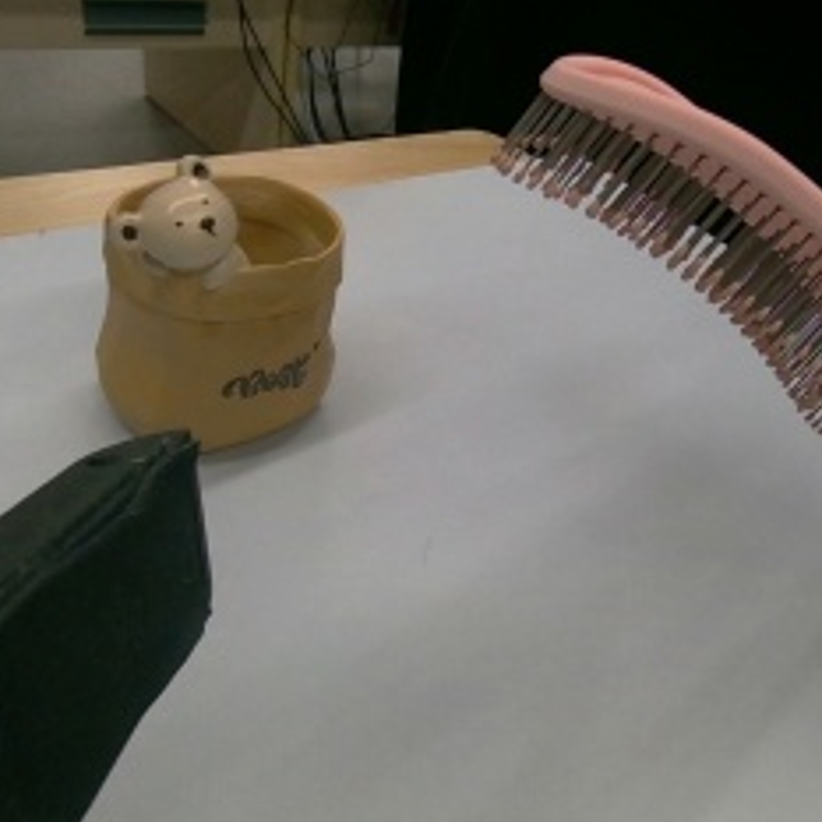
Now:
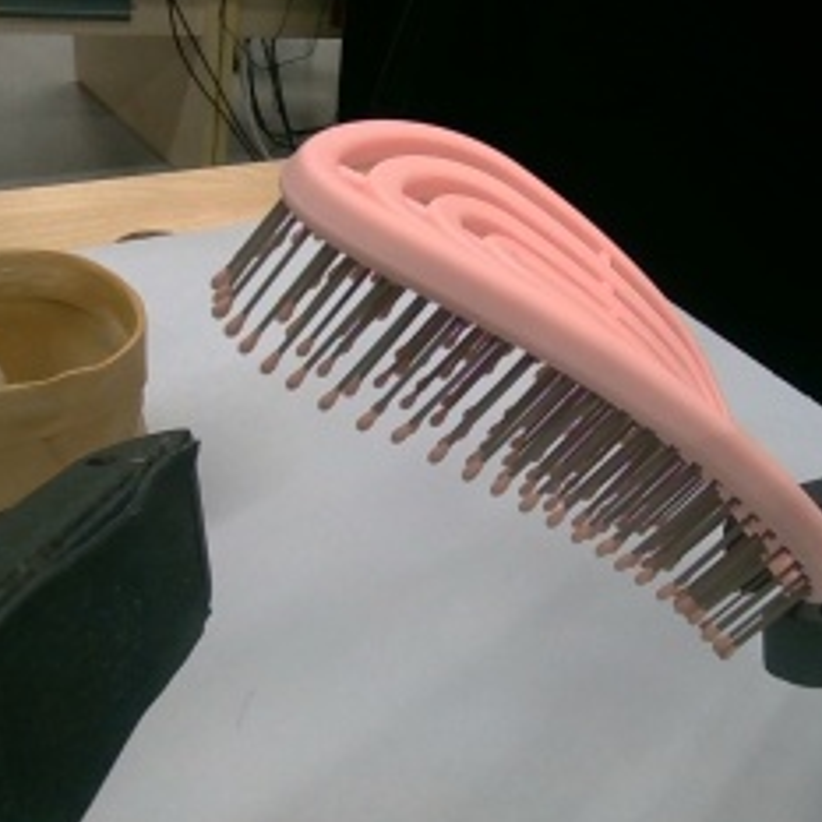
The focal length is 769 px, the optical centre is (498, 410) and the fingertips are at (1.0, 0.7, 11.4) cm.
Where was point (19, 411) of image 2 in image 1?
[261, 289]
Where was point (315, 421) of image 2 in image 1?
[449, 341]
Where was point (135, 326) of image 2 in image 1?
[334, 235]
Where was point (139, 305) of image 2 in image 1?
[337, 218]
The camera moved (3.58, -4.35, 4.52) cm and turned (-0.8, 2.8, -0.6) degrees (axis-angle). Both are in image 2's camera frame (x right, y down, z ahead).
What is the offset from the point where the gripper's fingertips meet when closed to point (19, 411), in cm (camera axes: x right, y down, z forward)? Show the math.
Same point in image 1: (261, 289)
Lens distortion: small
Corrected for the turn = (261, 289) rotated by (0.8, -2.8, 0.6) degrees = (220, 273)
Disparity in x = 220 - 19 = 201 px
Pixels from centre = 220 - 498 = -278 px
Depth = (focal length * move right - pixels from centre * move ahead) / disparity = (769 * 3.58 - (-278) * 4.52) / 201 = (2753.02 - (-1256.56)) / 201 = 4009.58 / 201 = 19.9 cm
Right of the camera = (x - centre x) * depth / focal length = (19 - 498) * 19.9 / 769 = -12.4 cm
Down from the camera = (y - centre y) * depth / focal length = (411 - 410) * 19.9 / 769 = 0.0 cm
From the fingertips = (right, down, depth) - fingertips = (-12.4, 0.0, 19.9) - (1.0, 0.7, 11.4) = (-13.4, -0.7, 8.5) cm
If I closed now, would that point be between the fingertips? no
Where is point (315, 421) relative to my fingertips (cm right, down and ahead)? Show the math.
Same point in image 1: (449, 341)
Lens distortion: small
Corrected for the turn = (449, 341) rotated by (0.8, -2.8, 0.6) degrees = (412, 329)
Disparity in x = 412 - 315 = 97 px
Pixels from centre = 412 - 498 = -86 px
Depth = (focal length * move right - pixels from centre * move ahead) / disparity = (769 * 3.58 - (-86) * 4.52) / 97 = (2753.02 - (-388.72)) / 97 = 3141.74 / 97 = 32.4 cm
Right of the camera = (x - centre x) * depth / focal length = (315 - 498) * 32.4 / 769 = -7.7 cm
Down from the camera = (y - centre y) * depth / focal length = (421 - 410) * 32.4 / 769 = 0.5 cm
From the fingertips = (right, down, depth) - fingertips = (-7.7, 0.5, 32.4) - (1.0, 0.7, 11.4) = (-8.7, -0.2, 21.0) cm
If I closed now, would that point be between the fingertips? no
